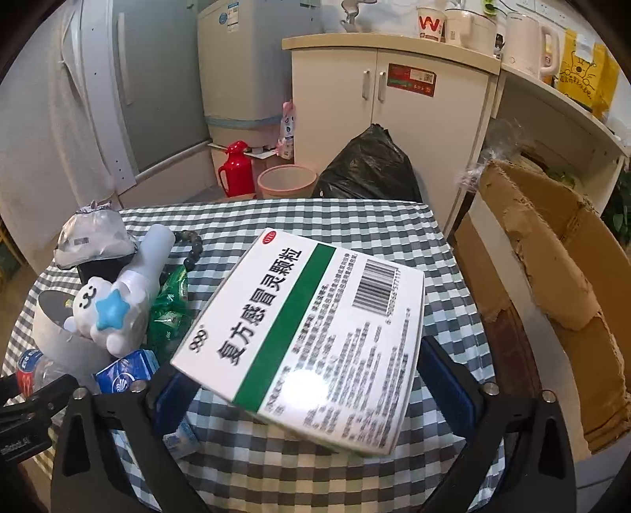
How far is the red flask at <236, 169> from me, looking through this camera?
It's about 90.0 cm away.
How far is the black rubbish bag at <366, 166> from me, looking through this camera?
It's about 66.3 cm away.
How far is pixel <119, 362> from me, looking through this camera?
It's about 11.2 cm away.
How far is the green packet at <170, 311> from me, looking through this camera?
It's about 15.3 cm away.
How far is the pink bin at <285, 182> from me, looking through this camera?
It's about 98.4 cm away.
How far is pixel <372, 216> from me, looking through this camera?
It's about 26.8 cm away.
